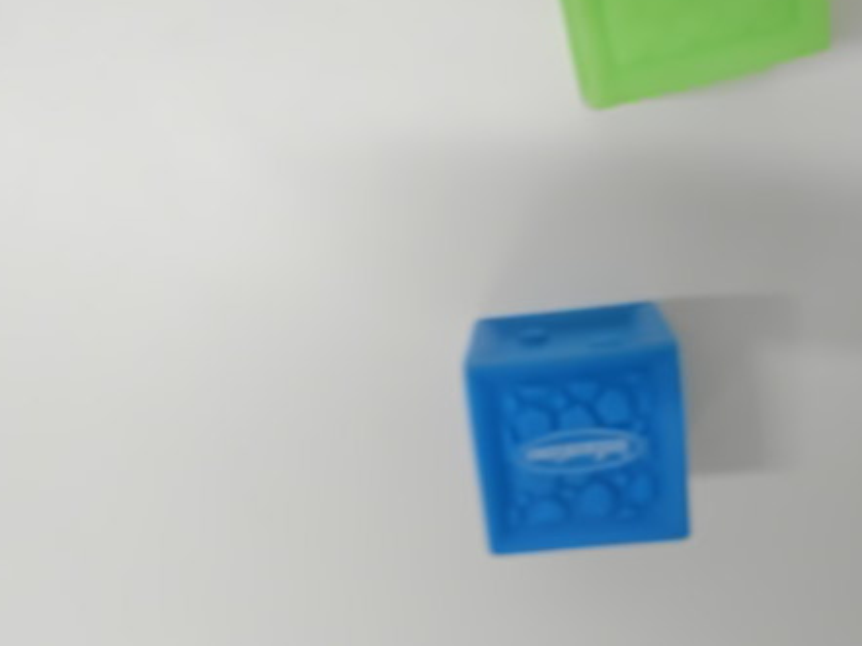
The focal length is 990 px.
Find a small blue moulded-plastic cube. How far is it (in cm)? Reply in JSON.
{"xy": [578, 430], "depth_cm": 24.8}
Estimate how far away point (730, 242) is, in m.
0.28
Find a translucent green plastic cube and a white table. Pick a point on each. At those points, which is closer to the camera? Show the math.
Translucent green plastic cube: pixel (693, 30), depth ≈ 21.7 cm
White table: pixel (176, 362), depth ≈ 29.5 cm
Depths: 21.7 < 29.5
Closer to the camera: translucent green plastic cube
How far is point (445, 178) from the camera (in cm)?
27.7
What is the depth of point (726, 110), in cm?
26.9
